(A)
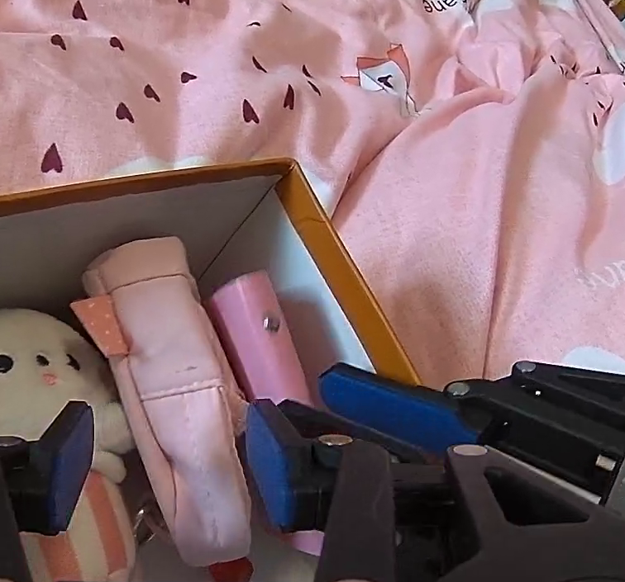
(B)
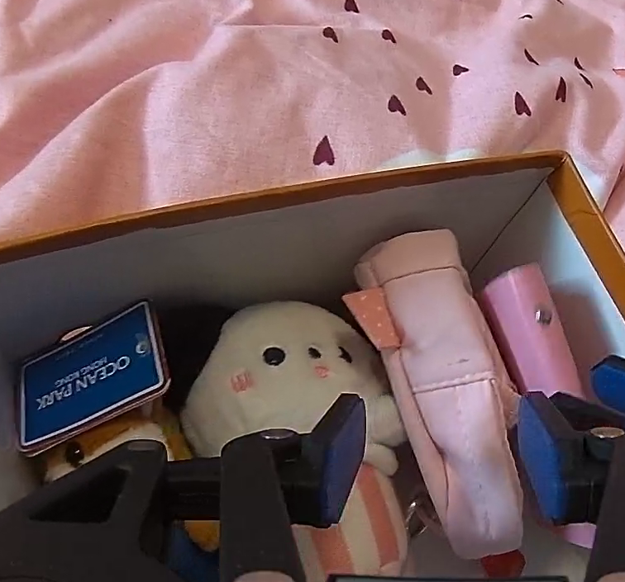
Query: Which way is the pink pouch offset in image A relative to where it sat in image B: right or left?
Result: Left.
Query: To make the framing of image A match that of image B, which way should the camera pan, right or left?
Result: Left.
